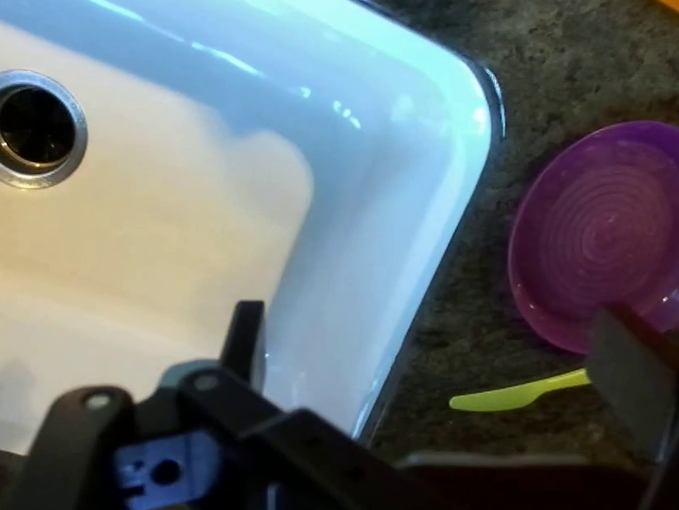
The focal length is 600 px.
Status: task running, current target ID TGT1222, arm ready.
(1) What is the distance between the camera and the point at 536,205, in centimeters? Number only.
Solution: 46.7
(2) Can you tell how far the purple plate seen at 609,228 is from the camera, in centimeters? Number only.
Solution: 48.8
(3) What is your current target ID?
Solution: TGT1222
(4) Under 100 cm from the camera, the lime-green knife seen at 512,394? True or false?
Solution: true
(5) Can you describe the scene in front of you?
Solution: I'm looking down at a white sink with a round metal drain, set in a dark, mottled countertop. On the counter to the right are a purple plate and a yellow-green knife. Parts of my dark gripper are visible along the bottom and right side of the view.
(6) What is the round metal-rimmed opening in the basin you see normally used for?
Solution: It lets water drain out of the sink.
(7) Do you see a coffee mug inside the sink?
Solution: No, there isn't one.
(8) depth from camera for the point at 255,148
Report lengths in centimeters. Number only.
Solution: 63.1
